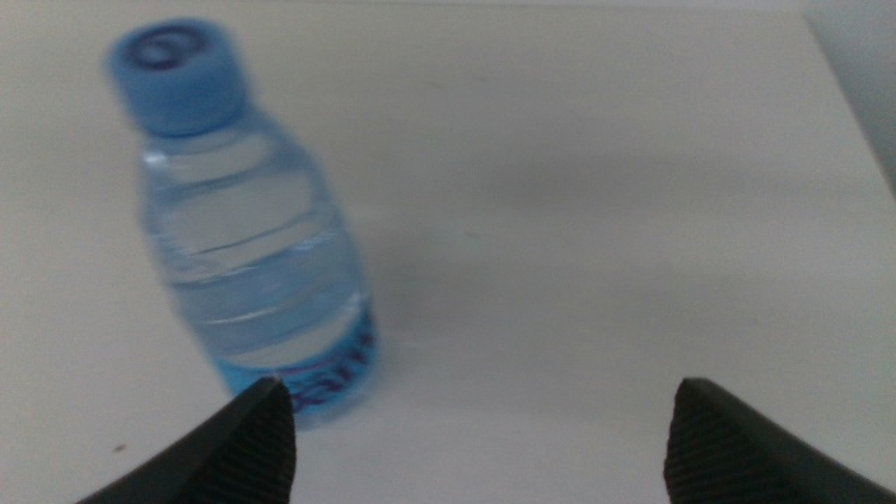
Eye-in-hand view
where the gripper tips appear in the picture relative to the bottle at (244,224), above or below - below
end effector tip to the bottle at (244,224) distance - 9.4 centimetres
